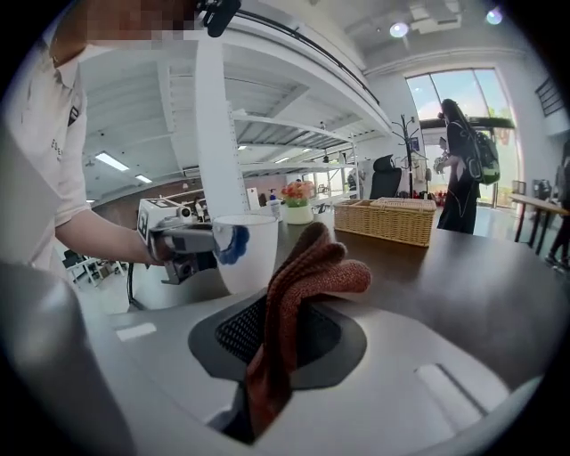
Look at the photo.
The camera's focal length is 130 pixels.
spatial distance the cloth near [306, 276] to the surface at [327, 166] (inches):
74.2
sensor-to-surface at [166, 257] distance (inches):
7.2
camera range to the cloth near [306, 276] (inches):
3.1
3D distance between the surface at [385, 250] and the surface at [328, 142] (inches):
93.4
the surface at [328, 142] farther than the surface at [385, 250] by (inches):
69.9
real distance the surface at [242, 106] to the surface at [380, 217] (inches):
132.9
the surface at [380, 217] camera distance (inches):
13.2
